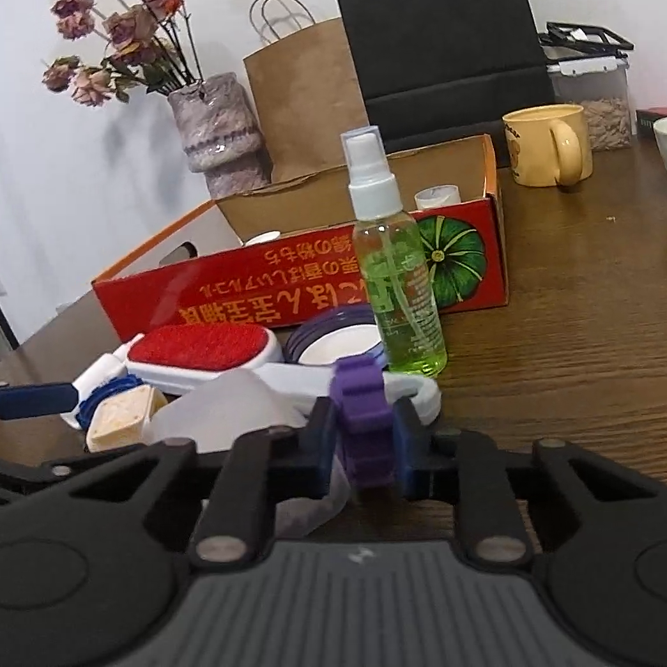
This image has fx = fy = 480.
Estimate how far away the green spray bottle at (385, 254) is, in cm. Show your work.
True size: about 3.1 cm
Edge pixels: (359, 262), (422, 245)
Size in the image = sqrt((422 - 359)^2 + (262 - 245)^2) = 65 px
Depth = focal length * true size / size in the image = 480 * 3.1 / 65 = 22.9 cm
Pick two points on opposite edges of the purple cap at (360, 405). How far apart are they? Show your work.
True size: about 4.3 cm
Edge pixels: (354, 355), (372, 486)
Size in the image = sqrt((372 - 354)^2 + (486 - 355)^2) = 132 px
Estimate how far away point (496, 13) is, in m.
0.508
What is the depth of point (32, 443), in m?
0.290
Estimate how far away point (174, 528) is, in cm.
7.1
